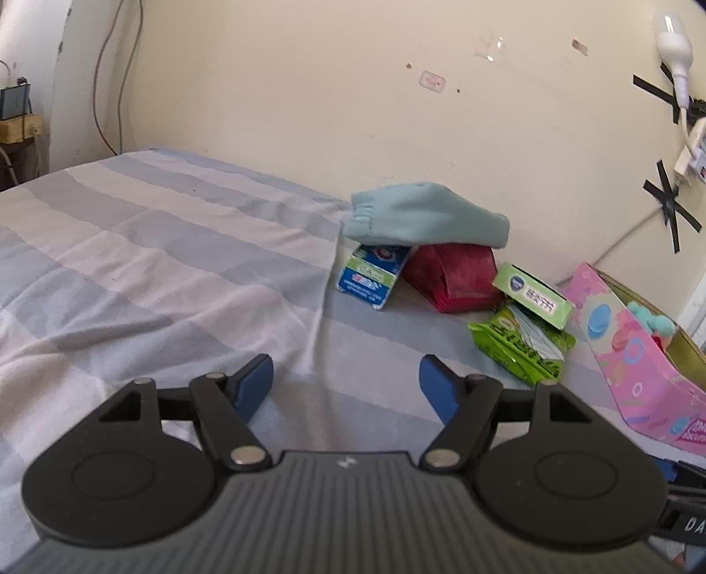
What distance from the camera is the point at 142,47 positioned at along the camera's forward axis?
36.4 cm

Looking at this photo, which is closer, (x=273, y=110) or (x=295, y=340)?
(x=295, y=340)

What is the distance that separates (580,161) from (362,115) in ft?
1.049

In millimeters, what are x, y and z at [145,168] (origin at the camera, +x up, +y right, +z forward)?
(144, -245, 334)

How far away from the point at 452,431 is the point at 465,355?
16.1 centimetres

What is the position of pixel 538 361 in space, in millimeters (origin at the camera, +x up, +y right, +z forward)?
(-53, 133, 195)

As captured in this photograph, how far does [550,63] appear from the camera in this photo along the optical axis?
0.305 meters

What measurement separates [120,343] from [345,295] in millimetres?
153

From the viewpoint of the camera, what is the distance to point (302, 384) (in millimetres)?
157

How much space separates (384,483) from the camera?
0.053 meters

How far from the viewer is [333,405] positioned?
0.152 m

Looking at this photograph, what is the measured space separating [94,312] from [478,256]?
288 mm

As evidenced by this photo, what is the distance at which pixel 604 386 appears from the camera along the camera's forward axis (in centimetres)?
23.5

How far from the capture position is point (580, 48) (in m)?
0.280

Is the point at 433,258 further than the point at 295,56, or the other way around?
the point at 295,56

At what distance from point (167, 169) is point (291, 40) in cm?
23.9

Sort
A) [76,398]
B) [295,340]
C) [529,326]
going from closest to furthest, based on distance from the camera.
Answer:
[76,398], [295,340], [529,326]

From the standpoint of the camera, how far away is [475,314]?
272 millimetres

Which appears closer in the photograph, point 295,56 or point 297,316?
point 297,316

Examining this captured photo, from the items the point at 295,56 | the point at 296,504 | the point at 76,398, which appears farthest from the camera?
the point at 295,56

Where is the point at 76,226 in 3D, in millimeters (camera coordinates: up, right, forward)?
(47, -216, 199)

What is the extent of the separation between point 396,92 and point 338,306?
0.312 m

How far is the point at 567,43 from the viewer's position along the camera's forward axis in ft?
0.926
